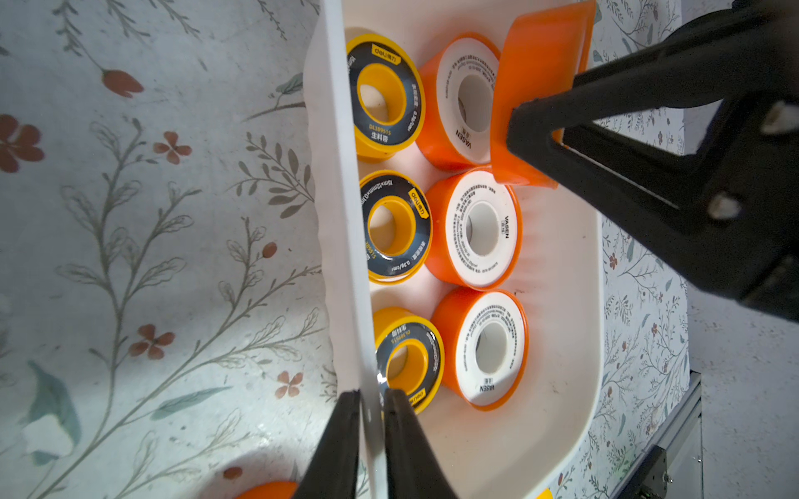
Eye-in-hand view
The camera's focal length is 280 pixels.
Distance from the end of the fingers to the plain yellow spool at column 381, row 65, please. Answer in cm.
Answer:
~13.5 cm.
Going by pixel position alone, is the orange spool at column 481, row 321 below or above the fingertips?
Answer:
Above.
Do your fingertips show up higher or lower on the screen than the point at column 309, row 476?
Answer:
Higher.
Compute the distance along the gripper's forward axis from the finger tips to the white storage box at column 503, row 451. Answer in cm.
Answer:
~2.7 cm.
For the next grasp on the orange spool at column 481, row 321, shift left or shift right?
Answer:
Right.
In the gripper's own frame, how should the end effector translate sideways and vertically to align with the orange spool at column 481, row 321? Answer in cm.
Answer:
Right 5.8 cm; down 2.1 cm.
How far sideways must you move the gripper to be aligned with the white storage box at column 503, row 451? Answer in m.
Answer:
Right 0.067 m.
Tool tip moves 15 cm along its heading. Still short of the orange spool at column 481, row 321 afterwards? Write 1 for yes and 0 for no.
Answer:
0
